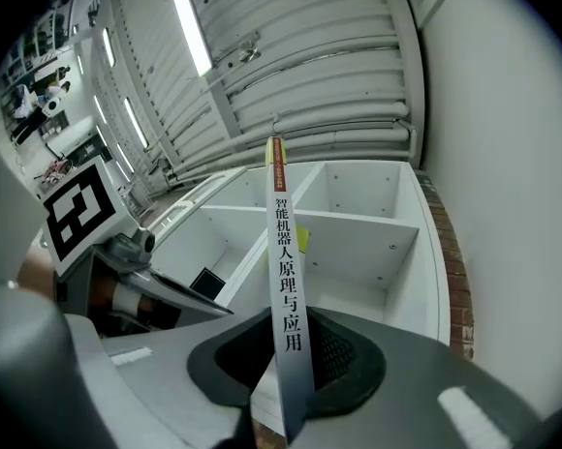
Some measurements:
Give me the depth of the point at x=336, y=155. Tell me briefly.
The distance between the lens and the point at x=336, y=155 is 107.4 centimeters.
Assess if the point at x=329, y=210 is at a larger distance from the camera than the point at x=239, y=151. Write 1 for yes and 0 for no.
0
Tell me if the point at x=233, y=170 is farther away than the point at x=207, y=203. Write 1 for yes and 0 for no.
1
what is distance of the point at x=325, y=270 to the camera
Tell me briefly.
The point at x=325, y=270 is at a depth of 41.5 centimeters.
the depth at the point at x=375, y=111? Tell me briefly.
The camera sees the point at x=375, y=111 at a depth of 69.8 centimeters.
